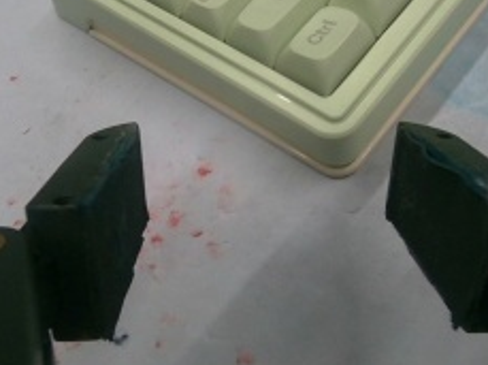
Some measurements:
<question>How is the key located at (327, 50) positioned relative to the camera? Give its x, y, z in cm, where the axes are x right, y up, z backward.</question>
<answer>[2.1, 3.5, -11.8]</answer>
